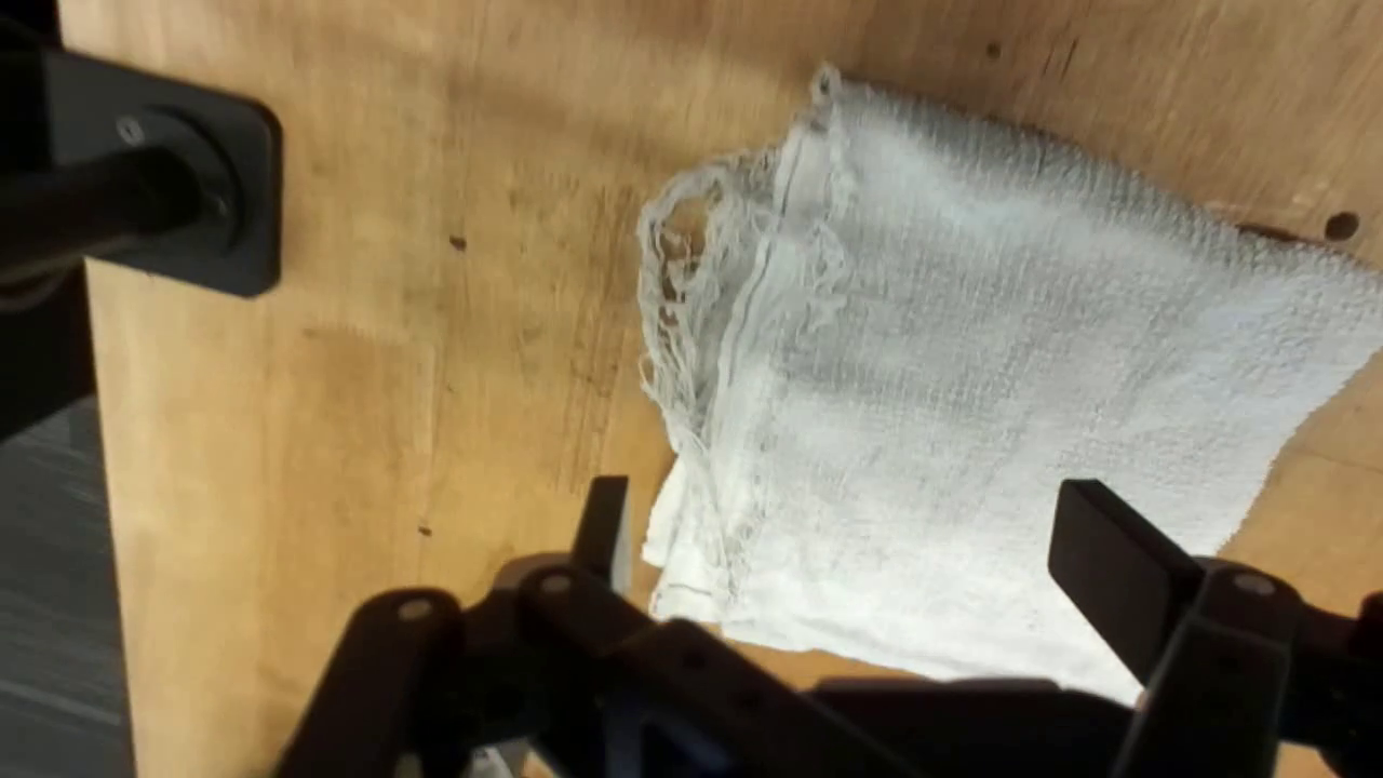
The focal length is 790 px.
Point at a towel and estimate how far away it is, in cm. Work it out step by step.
Position in the image: (957, 325)
Edges: (641, 309), (1250, 503)
Size in the image = sqrt((1250 - 641)^2 + (503 - 309)^2) = 639 px
Physical size: about 24.1 cm
Depth = focal length * physical size / size in the image = 790 * 24.1 / 639 = 29.8 cm
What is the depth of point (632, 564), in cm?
35.7
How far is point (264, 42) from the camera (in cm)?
27.7
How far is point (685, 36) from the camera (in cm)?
26.1
